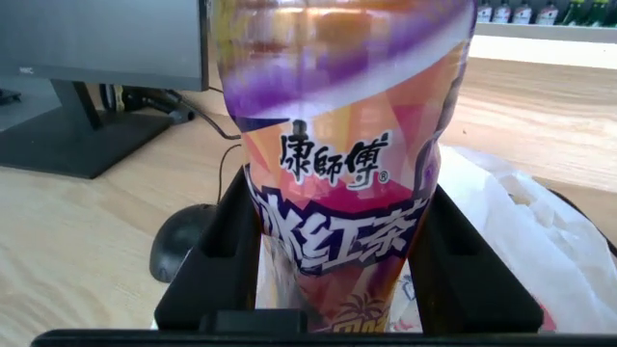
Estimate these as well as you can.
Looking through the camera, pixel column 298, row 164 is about 0.069 m away.
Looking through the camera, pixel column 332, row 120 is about 0.063 m away.
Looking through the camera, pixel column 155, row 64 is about 0.381 m away.
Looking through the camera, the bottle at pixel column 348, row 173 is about 0.069 m away.
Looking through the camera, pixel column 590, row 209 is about 0.365 m away.
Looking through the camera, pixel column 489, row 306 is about 0.067 m away.
